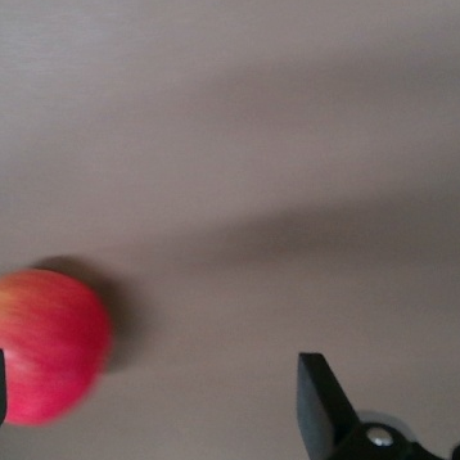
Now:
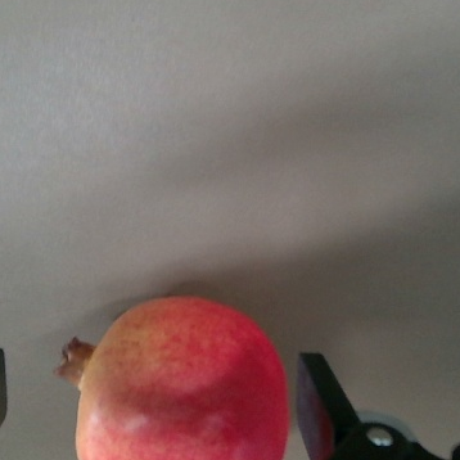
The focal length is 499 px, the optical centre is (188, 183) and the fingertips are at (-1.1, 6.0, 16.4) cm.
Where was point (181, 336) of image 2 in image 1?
[27, 299]
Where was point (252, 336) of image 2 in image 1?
[80, 302]
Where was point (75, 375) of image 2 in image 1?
out of view
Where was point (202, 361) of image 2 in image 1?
[36, 317]
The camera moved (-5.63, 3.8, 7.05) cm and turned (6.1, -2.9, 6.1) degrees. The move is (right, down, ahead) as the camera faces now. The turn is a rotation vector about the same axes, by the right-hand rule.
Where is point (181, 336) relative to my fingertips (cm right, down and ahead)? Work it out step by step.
In image 1: (27, 299)
Lens distortion: small
Corrected for the turn = (27, 299) rotated by (-6.1, 2.9, -6.1) degrees = (66, 370)
Parallax in x = 66 - 181 = -115 px
Pixels from centre = 66 - 188 = -122 px
Depth = (focal length · move right - pixels from centre · move ahead) / parallax = (499 · (-5.63) - (-122) · 7.05) / (-115) = (-2809.37 - (-860.1)) / (-115) = -1949.27 / (-115) = 17.0 cm
Right of the camera = (x - centre x) · depth / focal length = (181 - 188) · 17.0 / 499 = -0.2 cm
Down from the camera = (y - centre y) · depth / focal length = (336 - 183) · 17.0 / 499 = 5.2 cm
Offset = (right, down, depth) - fingertips = (-0.2, 5.2, 17.0) - (-1.1, 6.0, 16.4) = (0.9, -0.8, 0.6) cm
Is that point where the fingertips would close? maybe
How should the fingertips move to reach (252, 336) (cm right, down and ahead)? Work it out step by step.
In image 1: (80, 302)
Lens distortion: small
Corrected for the turn = (80, 302) rotated by (-6.1, 2.9, -6.1) degrees = (119, 368)
Parallax in x = 119 - 252 = -133 px
Pixels from centre = 119 - 188 = -69 px
Depth = (focal length · move right - pixels from centre · move ahead) / parallax = (499 · (-5.63) - (-69) · 7.05) / (-133) = (-2809.37 - (-486.45)) / (-133) = -2322.92 / (-133) = 17.5 cm
Right of the camera = (x - centre x) · depth / focal length = (252 - 188) · 17.5 / 499 = 2.2 cm
Down from the camera = (y - centre y) · depth / focal length = (336 - 183) · 17.5 / 499 = 5.4 cm
Offset = (right, down, depth) - fingertips = (2.2, 5.4, 17.5) - (-1.1, 6.0, 16.4) = (3.3, -0.6, 1.1) cm
Is that point where the fingertips would close? maybe
